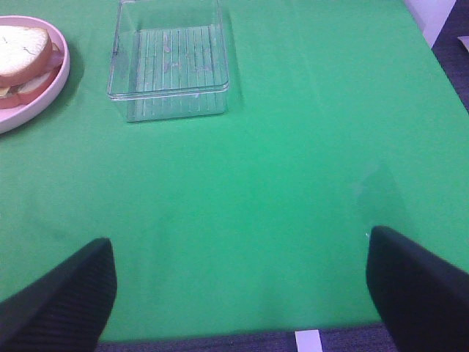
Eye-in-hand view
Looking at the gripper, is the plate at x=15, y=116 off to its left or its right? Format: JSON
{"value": "left"}
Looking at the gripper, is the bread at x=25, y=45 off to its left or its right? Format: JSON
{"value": "left"}
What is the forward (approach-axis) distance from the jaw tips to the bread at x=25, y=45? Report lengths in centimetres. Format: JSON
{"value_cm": 37.2}
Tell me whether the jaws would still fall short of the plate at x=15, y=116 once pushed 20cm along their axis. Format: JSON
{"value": true}
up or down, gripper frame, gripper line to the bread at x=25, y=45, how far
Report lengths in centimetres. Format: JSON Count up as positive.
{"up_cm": 4.5}
